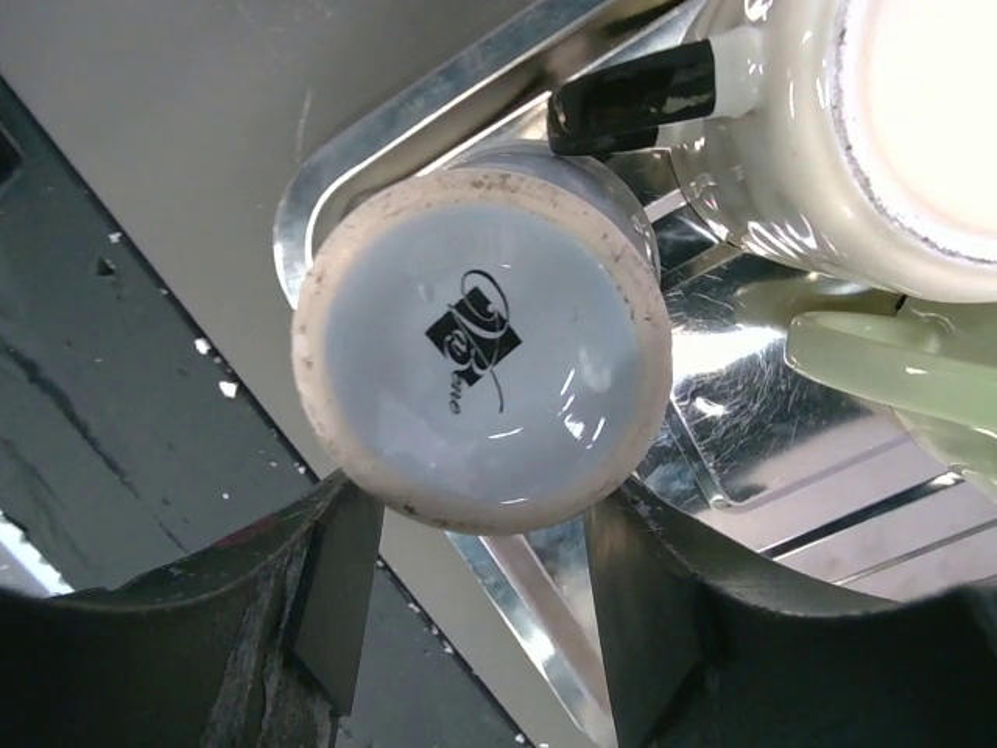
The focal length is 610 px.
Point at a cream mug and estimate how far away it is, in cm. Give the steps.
Pixel: (483, 334)
Edges: (295, 376), (665, 314)
Size in pixels = √((665 − 295)² + (376 − 314)²) = 375 px
Actual size ≈ 6.5 cm
Distance from the camera = focal length × actual size / size in pixels = 610 × 6.5 / 375 = 10.6 cm
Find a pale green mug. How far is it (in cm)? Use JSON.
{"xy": [923, 362], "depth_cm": 13.6}
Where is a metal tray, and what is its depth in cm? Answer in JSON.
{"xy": [801, 471], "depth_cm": 20.8}
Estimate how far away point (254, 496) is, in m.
0.227
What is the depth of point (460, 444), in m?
0.114
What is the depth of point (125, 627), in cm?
4.3
